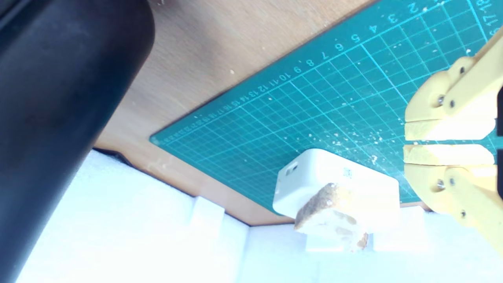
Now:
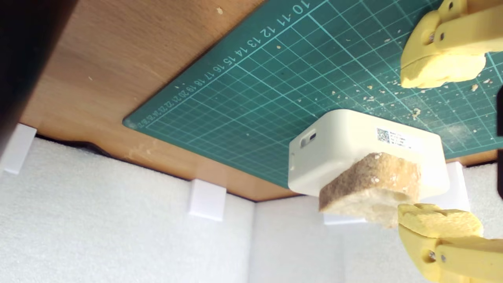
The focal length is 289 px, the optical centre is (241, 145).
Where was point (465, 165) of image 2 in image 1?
[425, 209]
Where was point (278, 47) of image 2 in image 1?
[269, 99]
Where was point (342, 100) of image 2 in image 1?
[317, 142]
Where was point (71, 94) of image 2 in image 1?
[115, 112]
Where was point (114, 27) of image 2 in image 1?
[159, 72]
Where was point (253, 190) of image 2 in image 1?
[248, 213]
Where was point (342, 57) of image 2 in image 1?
[314, 111]
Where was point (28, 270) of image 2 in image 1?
[50, 250]
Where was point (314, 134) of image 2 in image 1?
[296, 166]
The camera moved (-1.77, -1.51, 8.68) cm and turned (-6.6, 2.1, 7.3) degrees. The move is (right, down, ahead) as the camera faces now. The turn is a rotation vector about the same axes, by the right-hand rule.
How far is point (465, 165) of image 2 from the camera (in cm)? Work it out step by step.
In image 1: (425, 209)
Lens distortion: small
Corrected for the turn = (425, 209) rotated by (6.6, -2.1, -7.3) degrees = (412, 152)
Parallax in x = 412 - 465 = -53 px
Pixels from centre = 412 - 241 = 171 px
Depth = (focal length · move right - pixels from centre · move ahead) / parallax = (289 · (-1.77) - 171 · 8.68) / (-53) = (-511.53 - 1484.28) / (-53) = -1995.81 / (-53) = 37.7 cm
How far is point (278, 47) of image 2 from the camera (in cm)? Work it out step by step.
In image 1: (269, 99)
Lens distortion: small
Corrected for the turn = (269, 99) rotated by (6.6, -2.1, -7.3) degrees = (251, 62)
Parallax in x = 251 - 278 = -27 px
Pixels from centre = 251 - 241 = 10 px
Depth = (focal length · move right - pixels from centre · move ahead) / parallax = (289 · (-1.77) - 10 · 8.68) / (-27) = (-511.53 - 86.8) / (-27) = -598.33 / (-27) = 22.2 cm
